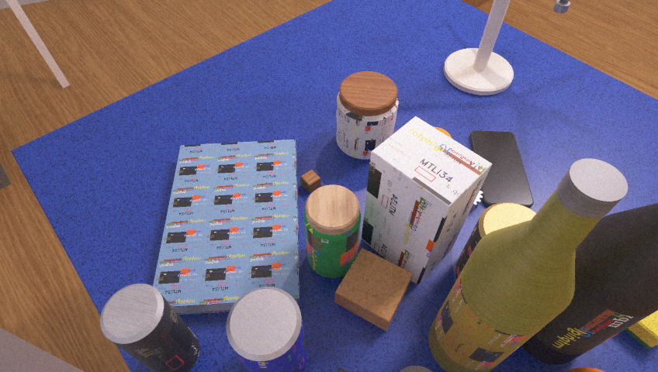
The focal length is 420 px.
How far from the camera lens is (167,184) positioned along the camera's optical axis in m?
0.609

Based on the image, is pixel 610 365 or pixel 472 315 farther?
pixel 610 365

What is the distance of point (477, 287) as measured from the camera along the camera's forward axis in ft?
1.052

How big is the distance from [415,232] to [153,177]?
0.395 metres

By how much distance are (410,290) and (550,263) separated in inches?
9.87

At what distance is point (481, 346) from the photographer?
14.43 inches

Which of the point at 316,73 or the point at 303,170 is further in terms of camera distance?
the point at 316,73

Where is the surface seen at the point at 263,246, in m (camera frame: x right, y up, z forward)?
(-0.080, -0.075, 0.517)

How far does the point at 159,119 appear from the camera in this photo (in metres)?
0.689

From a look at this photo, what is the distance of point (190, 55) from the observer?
2059 mm

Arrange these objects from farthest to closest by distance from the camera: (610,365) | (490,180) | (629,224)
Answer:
1. (490,180)
2. (610,365)
3. (629,224)

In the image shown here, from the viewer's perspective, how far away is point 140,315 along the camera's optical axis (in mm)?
358

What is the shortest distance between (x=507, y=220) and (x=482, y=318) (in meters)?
0.143

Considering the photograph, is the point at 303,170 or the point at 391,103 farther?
the point at 303,170

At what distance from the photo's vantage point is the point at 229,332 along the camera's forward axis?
0.362 m

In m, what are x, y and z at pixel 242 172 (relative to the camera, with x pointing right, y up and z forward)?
(-0.121, 0.019, 0.587)

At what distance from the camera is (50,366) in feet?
3.204

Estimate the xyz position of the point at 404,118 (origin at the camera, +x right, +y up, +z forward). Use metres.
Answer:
(0.124, 0.111, 0.689)

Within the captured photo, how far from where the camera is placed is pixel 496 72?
0.736m

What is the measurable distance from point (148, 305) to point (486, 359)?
307mm

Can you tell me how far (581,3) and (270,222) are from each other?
2.539m

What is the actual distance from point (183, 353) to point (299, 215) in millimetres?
227

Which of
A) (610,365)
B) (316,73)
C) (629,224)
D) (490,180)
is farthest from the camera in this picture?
(316,73)
